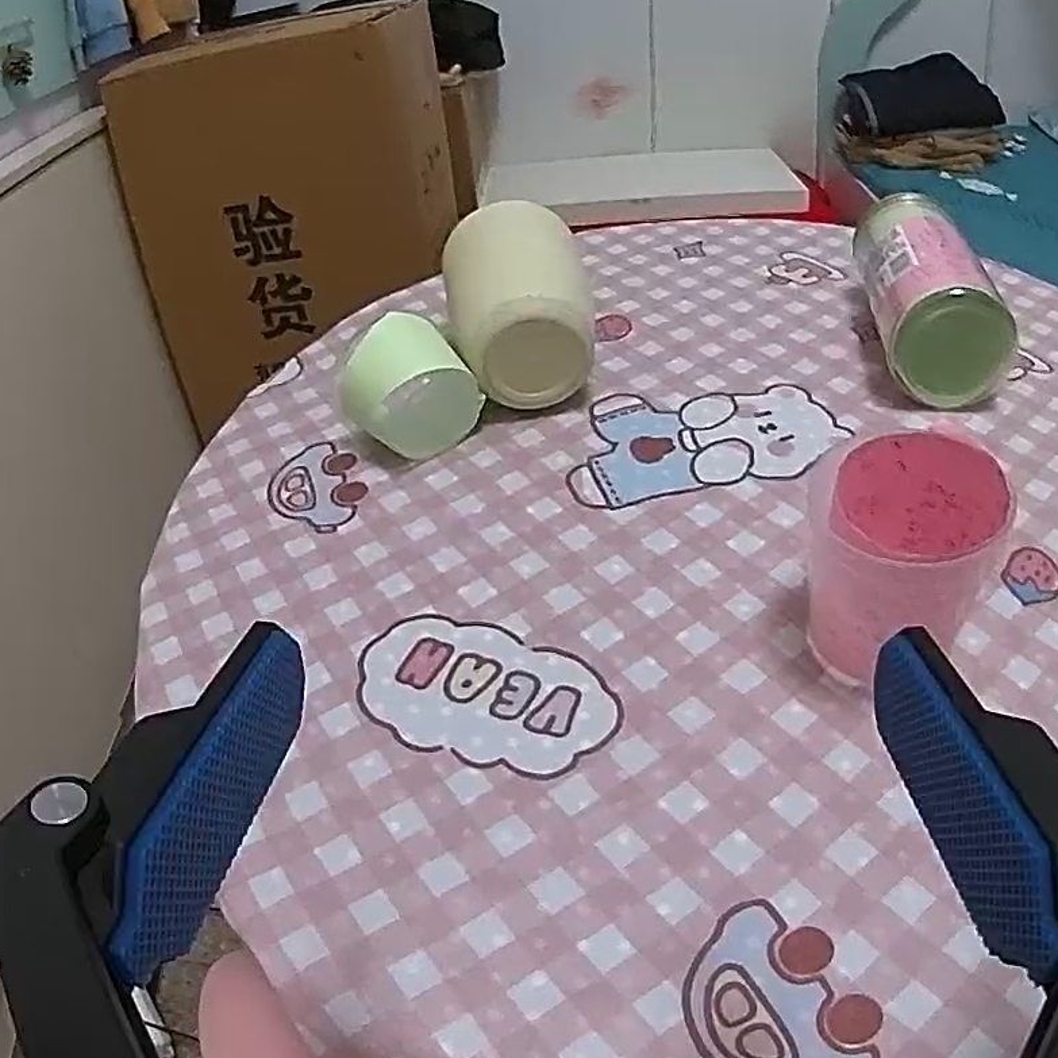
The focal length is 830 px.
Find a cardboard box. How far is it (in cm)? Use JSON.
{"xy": [284, 207], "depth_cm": 109.2}
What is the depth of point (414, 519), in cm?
36.0
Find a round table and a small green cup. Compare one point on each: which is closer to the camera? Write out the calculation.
Round table: at (591, 839), depth ~ 22.9 cm
Small green cup: at (408, 389), depth ~ 36.9 cm
Compare the depths: 22.9 < 36.9
Answer: round table
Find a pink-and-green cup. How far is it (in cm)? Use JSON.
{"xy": [935, 318], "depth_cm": 37.1}
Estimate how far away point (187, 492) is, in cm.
38.5
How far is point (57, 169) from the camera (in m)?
0.917
